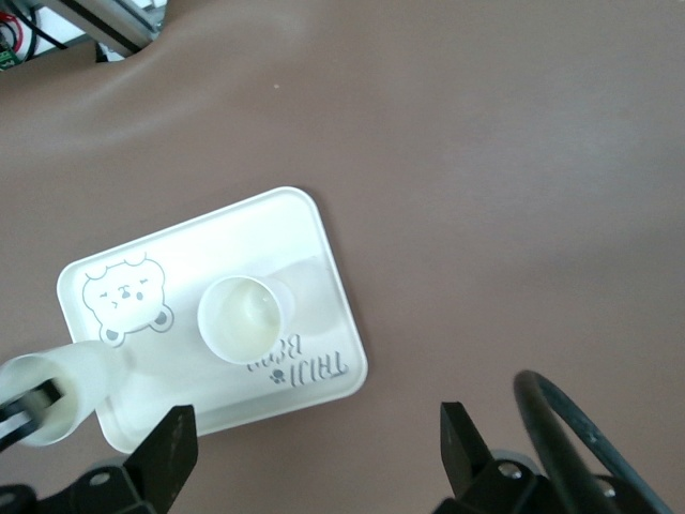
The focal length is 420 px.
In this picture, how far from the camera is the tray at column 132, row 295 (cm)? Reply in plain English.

The distance between the lens and the tray at column 132, row 295 is 45.3 centimeters.

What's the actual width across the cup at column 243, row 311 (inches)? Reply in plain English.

The width of the cup at column 243, row 311 is 3.1 inches.

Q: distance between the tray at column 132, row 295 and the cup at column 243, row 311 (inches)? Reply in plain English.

The distance separating the tray at column 132, row 295 and the cup at column 243, row 311 is roughly 5.1 inches.

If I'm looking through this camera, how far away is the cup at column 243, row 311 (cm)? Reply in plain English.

From where the picture was taken, the cup at column 243, row 311 is about 43.7 centimeters away.

